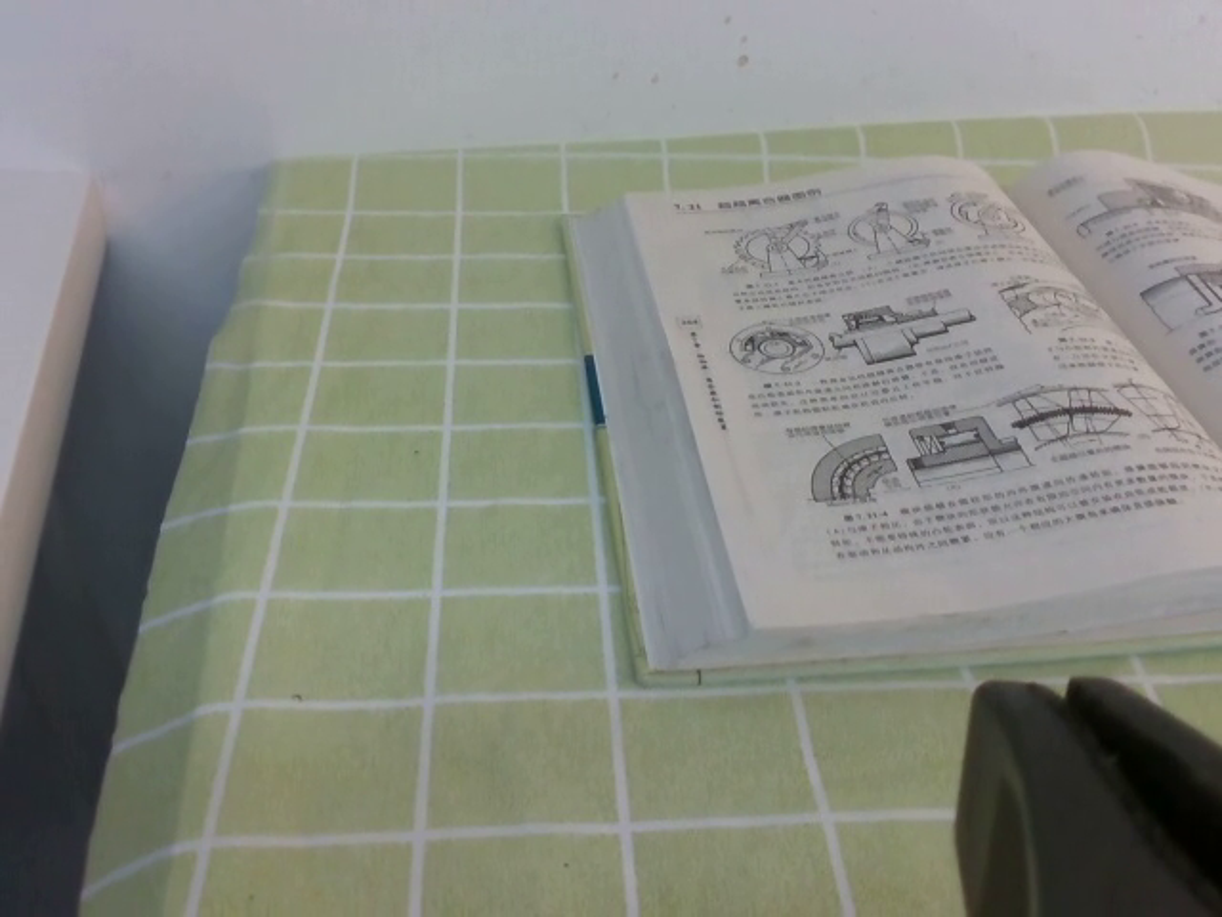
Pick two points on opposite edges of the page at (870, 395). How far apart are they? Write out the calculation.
Physical size ≈ 15.4 cm
Opposite edges: (692, 418), (1143, 360)
Apparent size = √((1143 - 692)² + (418 - 360)²) = 455 px
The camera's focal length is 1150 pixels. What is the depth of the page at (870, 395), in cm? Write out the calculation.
Depth = focal length · physical size / apparent size = 1150 · 15.4 / 455 = 38.9 cm
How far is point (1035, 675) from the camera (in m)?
0.323
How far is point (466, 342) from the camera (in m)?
0.445
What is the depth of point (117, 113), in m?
0.531
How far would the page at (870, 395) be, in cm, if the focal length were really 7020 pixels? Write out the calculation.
Depth = focal length · physical size / apparent size = 7020 · 15.4 / 455 = 237.6 cm
